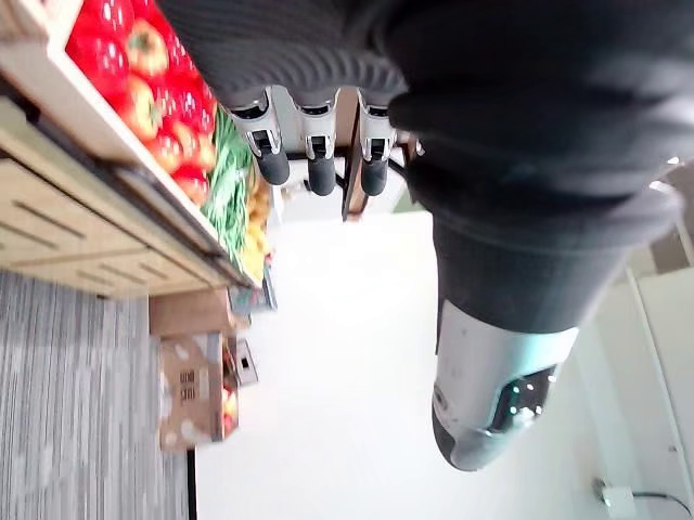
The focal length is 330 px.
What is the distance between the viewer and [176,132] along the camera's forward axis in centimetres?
52.3

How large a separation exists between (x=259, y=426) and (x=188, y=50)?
165.7cm

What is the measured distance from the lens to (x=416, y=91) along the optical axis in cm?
6.0

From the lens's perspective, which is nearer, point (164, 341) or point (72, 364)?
point (72, 364)

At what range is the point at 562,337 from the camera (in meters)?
0.07

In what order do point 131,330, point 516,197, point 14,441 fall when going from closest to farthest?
point 516,197
point 14,441
point 131,330

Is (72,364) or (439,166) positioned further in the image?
(72,364)

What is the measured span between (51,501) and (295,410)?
854 millimetres

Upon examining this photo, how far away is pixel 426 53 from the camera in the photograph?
2.13 inches

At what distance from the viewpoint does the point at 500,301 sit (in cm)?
7.3

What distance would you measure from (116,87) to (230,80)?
16.63 inches

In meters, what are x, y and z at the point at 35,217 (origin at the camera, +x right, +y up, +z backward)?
(-0.489, 0.081, -0.493)

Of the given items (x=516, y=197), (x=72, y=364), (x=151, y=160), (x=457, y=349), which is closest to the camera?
(x=516, y=197)

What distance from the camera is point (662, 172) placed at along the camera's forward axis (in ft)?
0.18

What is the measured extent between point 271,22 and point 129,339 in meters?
1.48

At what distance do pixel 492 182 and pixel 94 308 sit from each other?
4.515 ft

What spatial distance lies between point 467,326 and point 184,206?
610 mm

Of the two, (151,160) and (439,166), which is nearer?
(439,166)

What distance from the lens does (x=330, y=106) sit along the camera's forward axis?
0.456ft

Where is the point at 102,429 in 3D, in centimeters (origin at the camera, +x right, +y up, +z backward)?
(-83.7, -52.4, -107.3)

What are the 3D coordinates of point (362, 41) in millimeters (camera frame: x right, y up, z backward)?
(1, 44, -63)

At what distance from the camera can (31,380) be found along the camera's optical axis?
0.86 m

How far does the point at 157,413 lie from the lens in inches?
53.34
